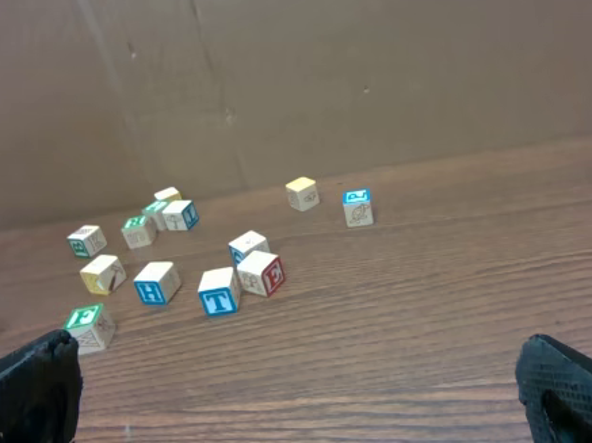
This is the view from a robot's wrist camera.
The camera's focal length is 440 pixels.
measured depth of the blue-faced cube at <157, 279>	16.8 inches
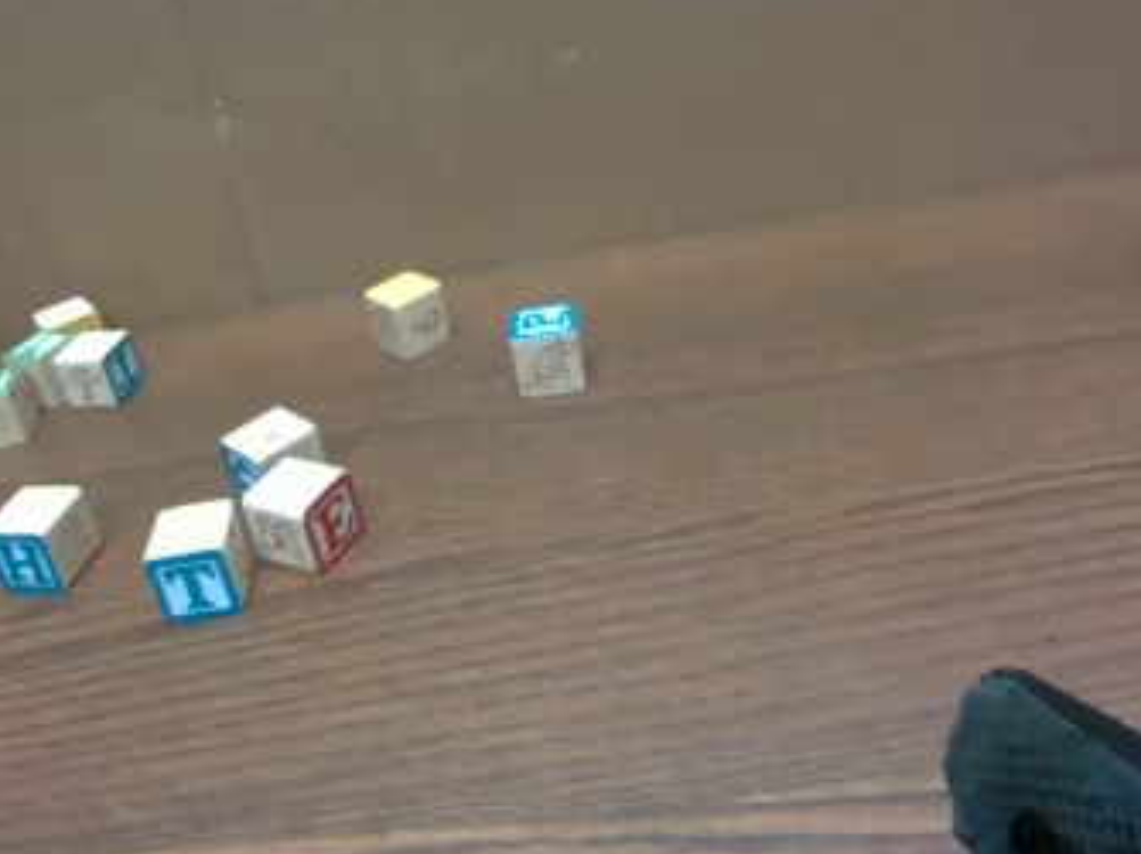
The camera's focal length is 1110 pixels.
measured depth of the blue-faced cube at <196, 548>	15.5 inches
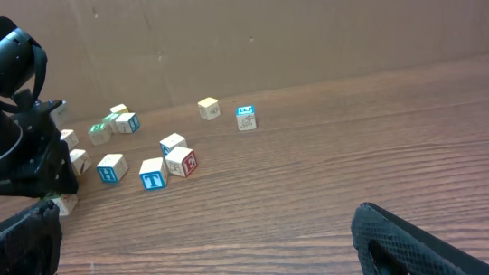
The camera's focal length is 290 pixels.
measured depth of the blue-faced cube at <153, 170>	15.5 inches
